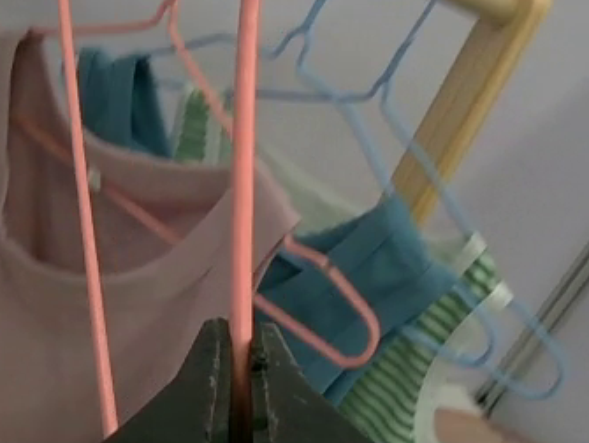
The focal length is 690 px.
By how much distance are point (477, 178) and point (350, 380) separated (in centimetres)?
57.3

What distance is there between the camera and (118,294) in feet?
1.396

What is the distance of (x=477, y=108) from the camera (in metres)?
0.494

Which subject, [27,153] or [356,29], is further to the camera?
[356,29]

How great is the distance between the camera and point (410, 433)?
1.537 ft

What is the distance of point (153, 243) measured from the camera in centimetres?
43.0

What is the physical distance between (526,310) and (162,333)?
2.796ft

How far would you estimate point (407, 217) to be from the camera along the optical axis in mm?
414

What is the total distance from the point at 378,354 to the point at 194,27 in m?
0.423

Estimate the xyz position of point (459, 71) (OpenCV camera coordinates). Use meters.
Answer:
(0.120, -0.109, 0.512)

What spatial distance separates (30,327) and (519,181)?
72.4 centimetres

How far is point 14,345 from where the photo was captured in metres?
0.486

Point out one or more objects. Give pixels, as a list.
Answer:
- pink hanger [247,139]

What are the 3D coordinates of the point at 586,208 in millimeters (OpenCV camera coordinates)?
(438, -19, 1054)

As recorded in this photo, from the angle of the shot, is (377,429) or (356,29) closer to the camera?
(377,429)

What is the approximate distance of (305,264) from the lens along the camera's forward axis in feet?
1.477

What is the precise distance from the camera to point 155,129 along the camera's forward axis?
516 millimetres

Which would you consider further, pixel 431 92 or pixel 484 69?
pixel 431 92
